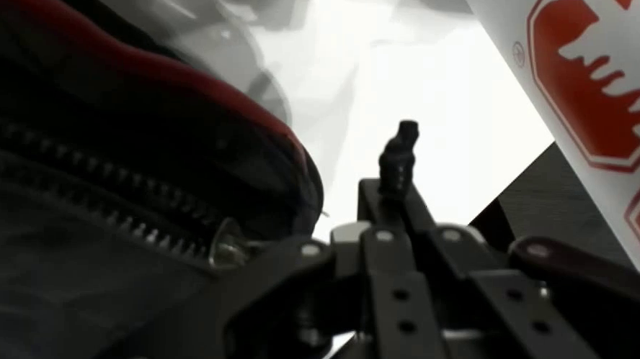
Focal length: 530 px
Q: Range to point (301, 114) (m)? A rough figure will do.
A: roughly 0.30 m
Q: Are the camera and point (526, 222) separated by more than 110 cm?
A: yes
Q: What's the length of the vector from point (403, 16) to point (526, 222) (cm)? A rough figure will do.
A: roughly 205 cm
